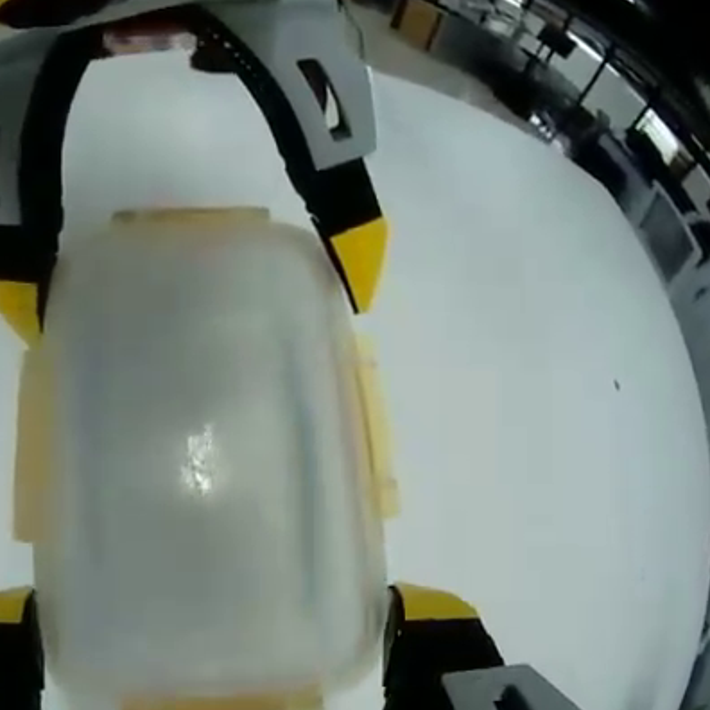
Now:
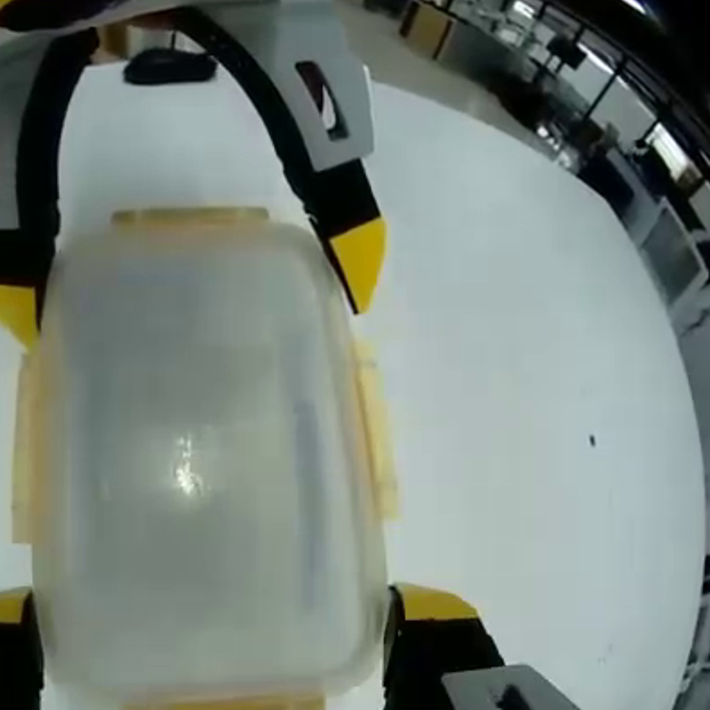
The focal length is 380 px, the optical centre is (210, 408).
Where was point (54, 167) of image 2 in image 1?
on the gripper
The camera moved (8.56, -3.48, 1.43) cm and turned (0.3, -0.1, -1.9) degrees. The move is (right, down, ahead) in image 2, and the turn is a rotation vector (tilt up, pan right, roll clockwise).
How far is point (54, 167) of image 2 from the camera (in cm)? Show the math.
In image 1: it moves with the camera, so can't triangulate
Depth ≈ 10.2 cm
